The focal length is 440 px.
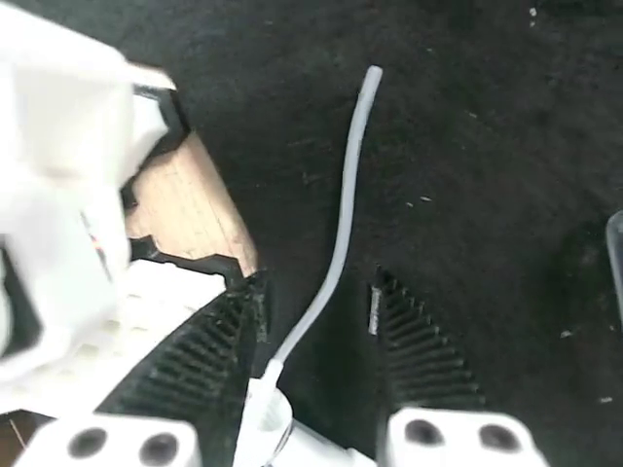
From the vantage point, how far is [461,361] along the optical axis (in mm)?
94

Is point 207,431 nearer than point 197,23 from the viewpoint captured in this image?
Yes

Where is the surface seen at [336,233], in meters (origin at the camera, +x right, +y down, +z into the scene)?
(0.010, 0.002, 0.139)

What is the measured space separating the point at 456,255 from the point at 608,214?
46mm

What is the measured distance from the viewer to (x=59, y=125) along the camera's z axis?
94mm

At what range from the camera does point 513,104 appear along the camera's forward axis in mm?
127

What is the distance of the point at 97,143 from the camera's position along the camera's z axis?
0.106 metres

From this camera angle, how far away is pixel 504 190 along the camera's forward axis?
0.133 meters

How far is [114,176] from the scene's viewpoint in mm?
116

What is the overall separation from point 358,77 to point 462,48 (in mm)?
30

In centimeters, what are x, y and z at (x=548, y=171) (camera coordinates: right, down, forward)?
(7.2, -1.6, 13.1)

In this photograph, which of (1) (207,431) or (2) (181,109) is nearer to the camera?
(1) (207,431)

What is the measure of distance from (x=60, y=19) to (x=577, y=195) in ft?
0.529

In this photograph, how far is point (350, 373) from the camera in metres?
0.150

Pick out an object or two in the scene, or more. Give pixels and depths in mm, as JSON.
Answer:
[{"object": "thin tube", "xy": [343, 204], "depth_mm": 137}]

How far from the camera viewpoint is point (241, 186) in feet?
0.452

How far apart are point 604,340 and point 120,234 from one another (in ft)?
0.492

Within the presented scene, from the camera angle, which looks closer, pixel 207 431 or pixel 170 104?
pixel 207 431
